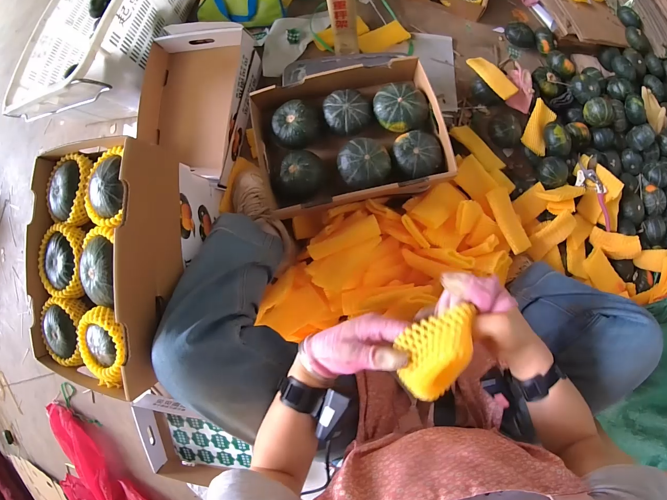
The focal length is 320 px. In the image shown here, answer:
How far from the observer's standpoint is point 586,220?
1.971 feet

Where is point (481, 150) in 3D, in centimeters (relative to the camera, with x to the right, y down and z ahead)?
(32.6, -22.7, 63.7)

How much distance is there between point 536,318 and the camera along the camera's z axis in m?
0.507

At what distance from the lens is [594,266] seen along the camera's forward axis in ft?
1.860

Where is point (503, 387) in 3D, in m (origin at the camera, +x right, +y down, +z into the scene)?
(0.208, 0.168, 0.327)

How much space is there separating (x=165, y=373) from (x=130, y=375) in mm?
63

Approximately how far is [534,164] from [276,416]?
0.745 metres

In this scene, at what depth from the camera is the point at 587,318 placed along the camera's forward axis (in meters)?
0.371

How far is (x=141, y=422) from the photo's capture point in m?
0.676

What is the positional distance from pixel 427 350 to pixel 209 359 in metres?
0.243

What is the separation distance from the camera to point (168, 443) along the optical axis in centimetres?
72.8

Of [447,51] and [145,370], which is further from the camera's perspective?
[447,51]

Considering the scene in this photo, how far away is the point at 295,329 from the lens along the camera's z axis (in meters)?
0.620

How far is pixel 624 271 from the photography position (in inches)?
21.97

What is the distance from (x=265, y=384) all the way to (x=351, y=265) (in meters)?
0.284

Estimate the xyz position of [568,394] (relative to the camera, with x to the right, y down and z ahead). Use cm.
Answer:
(26.4, 16.0, 26.2)

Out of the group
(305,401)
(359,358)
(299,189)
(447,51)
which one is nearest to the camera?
(359,358)

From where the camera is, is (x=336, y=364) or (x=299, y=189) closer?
(x=336, y=364)

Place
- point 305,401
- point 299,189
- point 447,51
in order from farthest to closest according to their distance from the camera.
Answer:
point 447,51 → point 299,189 → point 305,401

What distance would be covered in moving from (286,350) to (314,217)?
355mm

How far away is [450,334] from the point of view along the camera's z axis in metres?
0.278

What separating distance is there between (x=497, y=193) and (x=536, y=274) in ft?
0.616

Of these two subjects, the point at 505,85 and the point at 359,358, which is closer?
the point at 359,358
